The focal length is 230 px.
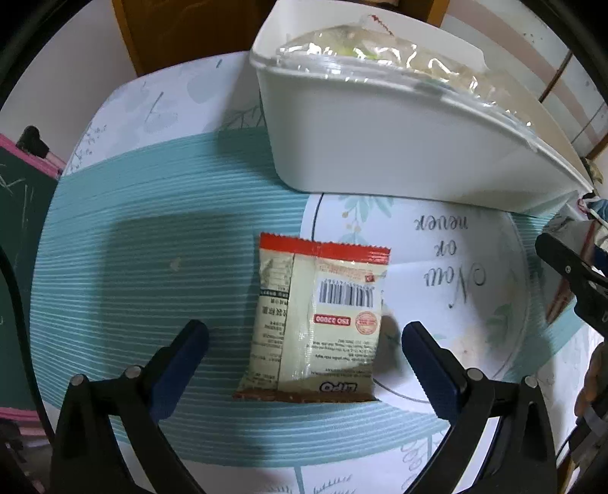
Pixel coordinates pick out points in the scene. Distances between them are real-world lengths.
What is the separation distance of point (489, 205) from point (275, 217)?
169 millimetres

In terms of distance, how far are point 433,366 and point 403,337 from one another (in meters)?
0.032

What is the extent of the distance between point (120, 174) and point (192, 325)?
15.5cm

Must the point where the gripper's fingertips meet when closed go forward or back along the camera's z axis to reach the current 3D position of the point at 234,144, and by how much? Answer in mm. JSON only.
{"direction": "forward", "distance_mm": 27}

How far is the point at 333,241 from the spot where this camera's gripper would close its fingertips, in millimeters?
48

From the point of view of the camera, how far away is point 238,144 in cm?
15.8

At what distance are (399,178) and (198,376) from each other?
0.515 ft

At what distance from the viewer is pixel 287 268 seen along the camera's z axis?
11.6cm

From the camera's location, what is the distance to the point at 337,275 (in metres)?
0.116

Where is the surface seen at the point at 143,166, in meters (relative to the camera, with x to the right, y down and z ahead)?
(-0.132, -0.075, 0.150)

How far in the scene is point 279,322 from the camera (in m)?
0.105

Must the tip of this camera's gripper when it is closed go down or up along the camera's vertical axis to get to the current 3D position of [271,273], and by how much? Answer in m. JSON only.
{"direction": "up", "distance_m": 0.027}

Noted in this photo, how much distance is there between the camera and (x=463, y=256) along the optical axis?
0.137 metres

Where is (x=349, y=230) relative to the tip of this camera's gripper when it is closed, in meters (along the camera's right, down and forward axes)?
(0.028, -0.051, 0.007)

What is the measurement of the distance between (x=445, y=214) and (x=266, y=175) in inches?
5.17

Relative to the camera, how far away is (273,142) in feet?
0.337

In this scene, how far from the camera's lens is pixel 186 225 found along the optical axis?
135 millimetres

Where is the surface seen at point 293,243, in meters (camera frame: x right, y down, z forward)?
(-0.005, -0.007, 0.121)

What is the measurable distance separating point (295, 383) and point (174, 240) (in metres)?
0.109

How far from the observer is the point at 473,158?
91 mm

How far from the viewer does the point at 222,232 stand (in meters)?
0.134

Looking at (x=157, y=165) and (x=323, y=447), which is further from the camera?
(x=157, y=165)

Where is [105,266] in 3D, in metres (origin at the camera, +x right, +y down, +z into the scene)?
(-0.140, 0.007, 0.122)

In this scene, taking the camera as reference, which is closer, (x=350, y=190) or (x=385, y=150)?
(x=385, y=150)

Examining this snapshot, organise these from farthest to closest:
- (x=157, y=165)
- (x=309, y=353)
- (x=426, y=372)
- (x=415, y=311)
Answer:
1. (x=157, y=165)
2. (x=415, y=311)
3. (x=309, y=353)
4. (x=426, y=372)

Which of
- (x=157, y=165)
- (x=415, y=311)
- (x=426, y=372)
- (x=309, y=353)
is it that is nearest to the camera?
(x=426, y=372)
